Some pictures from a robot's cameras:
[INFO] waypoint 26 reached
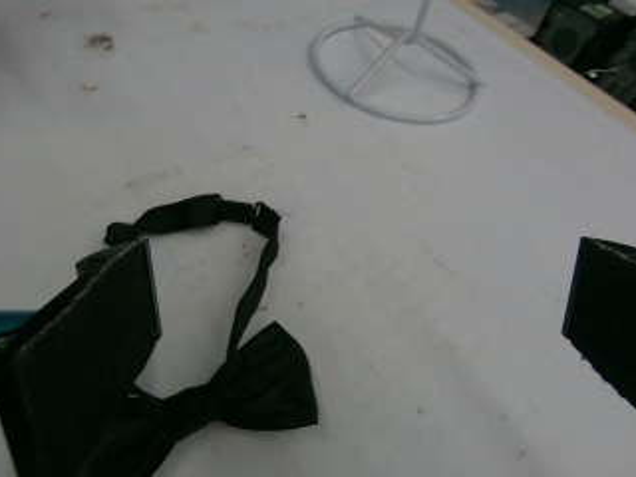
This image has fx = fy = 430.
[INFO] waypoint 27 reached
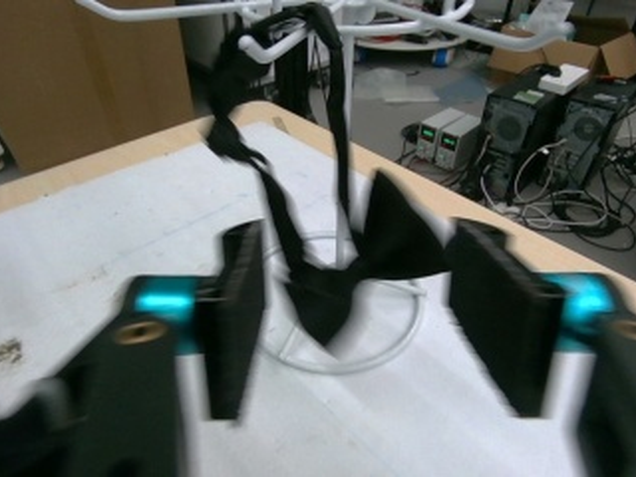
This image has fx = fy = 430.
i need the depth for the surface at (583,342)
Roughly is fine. 7 cm.
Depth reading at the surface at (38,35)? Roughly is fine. 146 cm.
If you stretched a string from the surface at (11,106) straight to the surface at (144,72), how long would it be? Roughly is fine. 50 cm.
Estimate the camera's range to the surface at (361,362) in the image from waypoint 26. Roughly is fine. 19 cm.
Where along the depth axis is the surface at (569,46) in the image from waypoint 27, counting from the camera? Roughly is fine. 216 cm.
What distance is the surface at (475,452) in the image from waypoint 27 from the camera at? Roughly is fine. 24 cm.
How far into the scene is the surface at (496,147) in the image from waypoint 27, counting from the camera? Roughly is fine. 153 cm.
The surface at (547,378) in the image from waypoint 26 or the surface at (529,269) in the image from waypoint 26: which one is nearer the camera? The surface at (547,378) in the image from waypoint 26.
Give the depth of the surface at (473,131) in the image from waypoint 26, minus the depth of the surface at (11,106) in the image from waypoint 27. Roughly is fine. -120 cm.
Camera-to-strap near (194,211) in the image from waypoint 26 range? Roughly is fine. 21 cm.
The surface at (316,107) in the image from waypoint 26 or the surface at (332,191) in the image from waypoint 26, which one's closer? The surface at (332,191) in the image from waypoint 26.
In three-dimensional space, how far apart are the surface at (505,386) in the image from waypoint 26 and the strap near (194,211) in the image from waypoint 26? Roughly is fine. 17 cm.
